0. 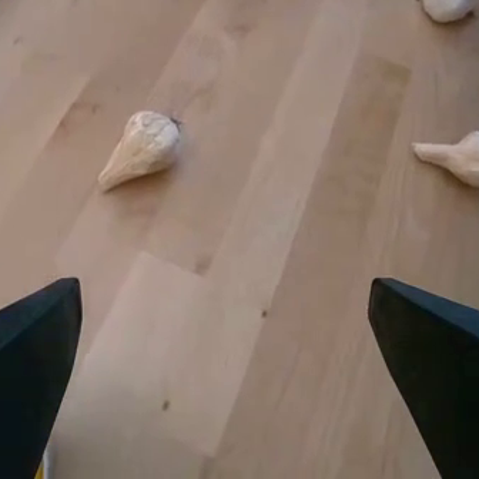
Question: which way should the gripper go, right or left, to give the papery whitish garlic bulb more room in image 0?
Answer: right

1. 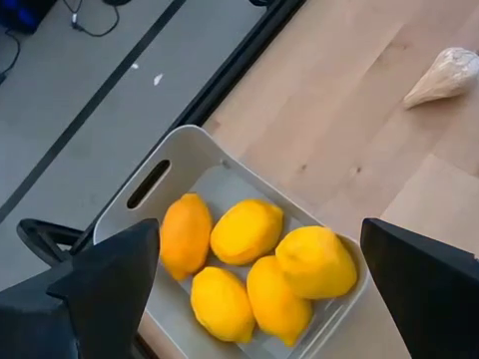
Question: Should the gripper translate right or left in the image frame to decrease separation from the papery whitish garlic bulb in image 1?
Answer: right

